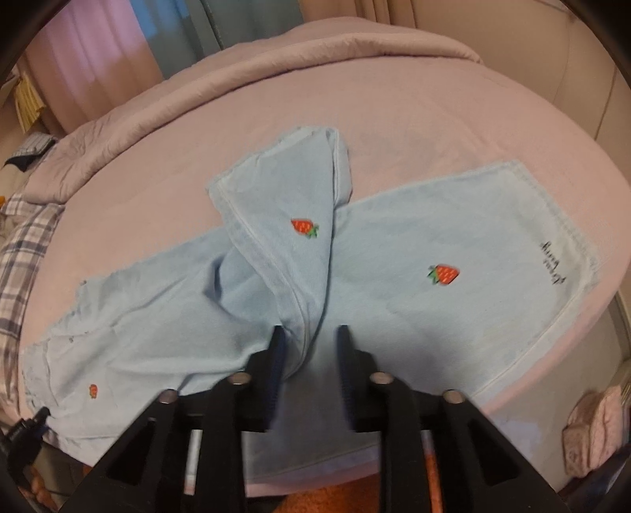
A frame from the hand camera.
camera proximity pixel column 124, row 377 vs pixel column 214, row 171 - pixel column 124, row 377
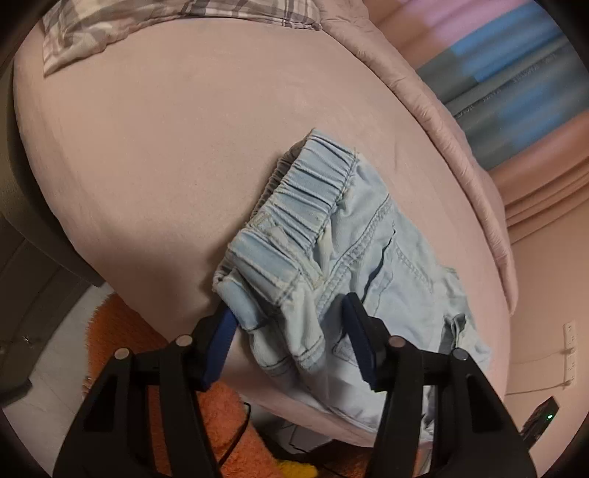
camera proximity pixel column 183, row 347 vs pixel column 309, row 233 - pixel column 183, row 347
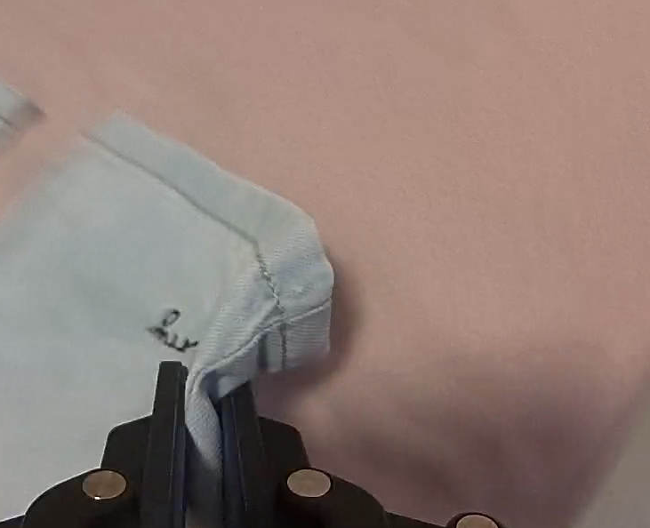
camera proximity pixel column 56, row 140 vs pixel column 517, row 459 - pixel column 517, row 459
